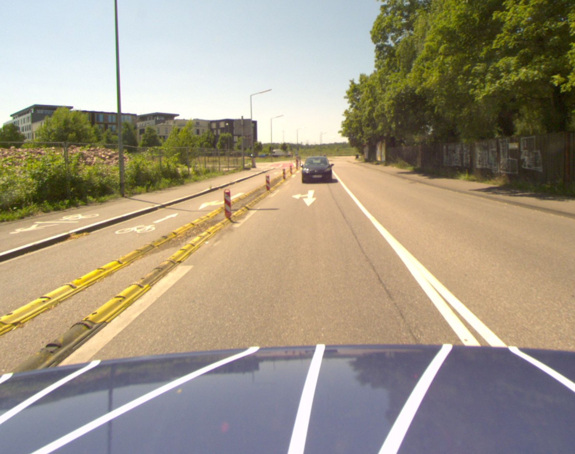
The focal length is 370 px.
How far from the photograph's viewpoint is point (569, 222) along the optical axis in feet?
27.6

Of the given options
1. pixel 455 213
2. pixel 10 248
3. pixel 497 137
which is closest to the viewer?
pixel 10 248

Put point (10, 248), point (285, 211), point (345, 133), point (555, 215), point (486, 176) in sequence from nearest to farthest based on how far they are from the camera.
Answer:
point (10, 248)
point (555, 215)
point (285, 211)
point (486, 176)
point (345, 133)

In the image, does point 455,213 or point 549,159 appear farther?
point 549,159

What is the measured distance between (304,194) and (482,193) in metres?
6.98

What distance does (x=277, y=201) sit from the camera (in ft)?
45.3

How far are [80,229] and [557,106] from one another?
614 inches

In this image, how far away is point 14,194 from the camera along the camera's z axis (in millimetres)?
10649

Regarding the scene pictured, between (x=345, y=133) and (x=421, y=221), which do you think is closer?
(x=421, y=221)

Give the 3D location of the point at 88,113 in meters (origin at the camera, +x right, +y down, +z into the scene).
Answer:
(-30.15, -17.55, 58.25)

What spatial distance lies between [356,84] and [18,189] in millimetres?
46268

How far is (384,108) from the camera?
24364 mm

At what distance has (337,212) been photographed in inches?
422

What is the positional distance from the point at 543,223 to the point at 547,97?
4.97 meters

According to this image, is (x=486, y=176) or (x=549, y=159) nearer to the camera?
(x=549, y=159)

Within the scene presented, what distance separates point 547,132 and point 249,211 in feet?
38.4

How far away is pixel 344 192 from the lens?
1598 cm

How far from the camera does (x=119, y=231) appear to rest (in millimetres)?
9471

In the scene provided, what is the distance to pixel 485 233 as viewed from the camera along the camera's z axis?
25.4 ft

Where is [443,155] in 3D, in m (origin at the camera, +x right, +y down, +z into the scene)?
(9.95, -4.44, 22.54)

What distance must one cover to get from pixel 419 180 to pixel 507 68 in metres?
9.47

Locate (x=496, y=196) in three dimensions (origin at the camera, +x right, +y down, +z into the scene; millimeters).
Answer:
(7360, -1024, 12499)

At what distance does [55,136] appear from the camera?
178 ft
